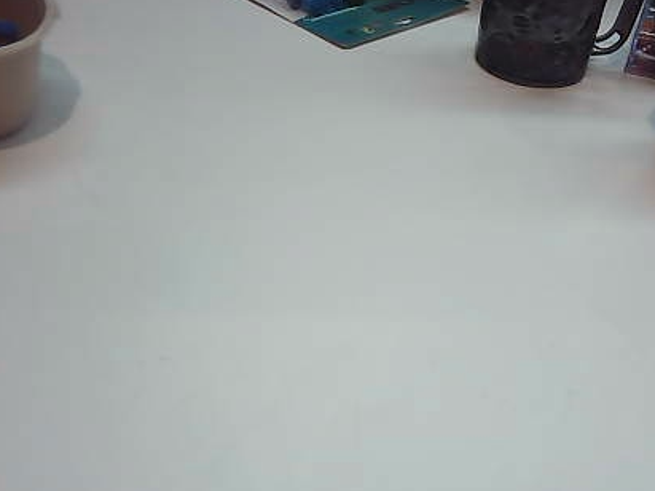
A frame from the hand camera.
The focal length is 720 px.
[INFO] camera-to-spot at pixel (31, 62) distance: 34.6 cm
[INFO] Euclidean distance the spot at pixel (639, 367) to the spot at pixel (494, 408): 6.3 cm
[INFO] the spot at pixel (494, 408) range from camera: 24.3 cm
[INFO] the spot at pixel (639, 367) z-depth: 26.2 cm
